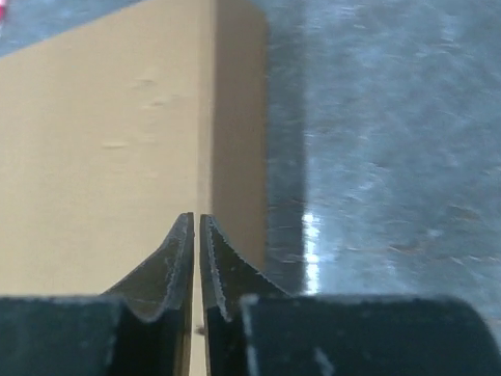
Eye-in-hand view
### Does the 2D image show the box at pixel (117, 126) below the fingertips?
no

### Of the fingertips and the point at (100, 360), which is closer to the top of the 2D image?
the fingertips

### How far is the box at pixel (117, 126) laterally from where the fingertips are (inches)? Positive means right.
-1.9

